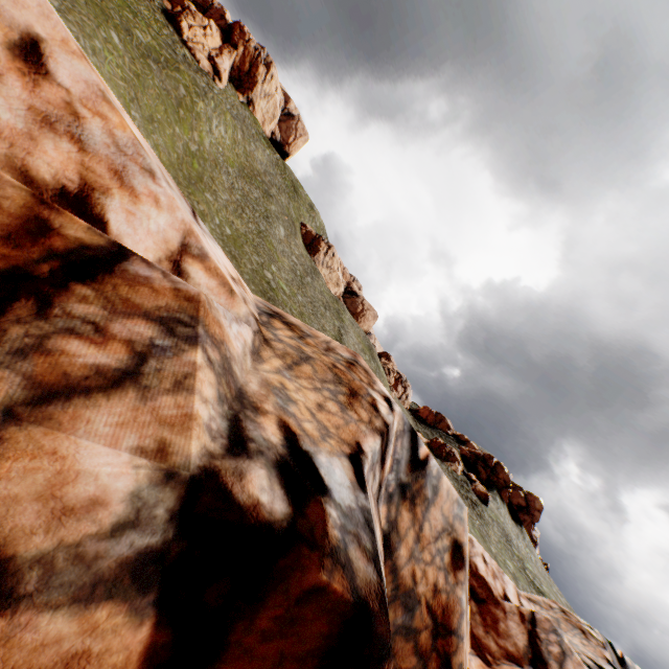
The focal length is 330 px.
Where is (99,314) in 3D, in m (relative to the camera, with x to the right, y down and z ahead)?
(-1.95, -0.17, 2.78)

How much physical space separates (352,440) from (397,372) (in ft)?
212

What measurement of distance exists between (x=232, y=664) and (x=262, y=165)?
69449 mm

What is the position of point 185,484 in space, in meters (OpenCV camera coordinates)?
(-1.13, 1.14, 2.54)

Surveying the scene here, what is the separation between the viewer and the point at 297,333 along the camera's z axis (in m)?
6.23

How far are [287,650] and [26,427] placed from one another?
2.54 metres

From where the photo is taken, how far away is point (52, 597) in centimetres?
195

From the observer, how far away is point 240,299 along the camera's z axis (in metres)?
4.91

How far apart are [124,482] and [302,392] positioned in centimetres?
258

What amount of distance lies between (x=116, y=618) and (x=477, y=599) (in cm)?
1356

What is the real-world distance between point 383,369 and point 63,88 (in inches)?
2240

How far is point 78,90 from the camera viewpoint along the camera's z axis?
3416 mm

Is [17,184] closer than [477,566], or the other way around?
[17,184]

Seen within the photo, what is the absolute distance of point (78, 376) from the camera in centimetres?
249

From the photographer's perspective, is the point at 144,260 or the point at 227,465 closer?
the point at 227,465

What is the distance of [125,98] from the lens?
21188 mm

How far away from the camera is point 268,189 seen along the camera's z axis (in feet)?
183

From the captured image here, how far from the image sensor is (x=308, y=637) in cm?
272

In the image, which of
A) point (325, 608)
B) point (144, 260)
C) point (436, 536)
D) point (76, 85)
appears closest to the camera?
point (325, 608)

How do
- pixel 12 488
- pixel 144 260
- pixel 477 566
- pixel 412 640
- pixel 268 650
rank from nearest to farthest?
pixel 12 488
pixel 268 650
pixel 144 260
pixel 412 640
pixel 477 566

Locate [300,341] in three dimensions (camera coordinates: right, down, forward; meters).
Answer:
(-0.61, 0.12, 5.96)

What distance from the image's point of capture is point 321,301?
48.2 metres

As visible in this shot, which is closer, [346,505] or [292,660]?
[292,660]
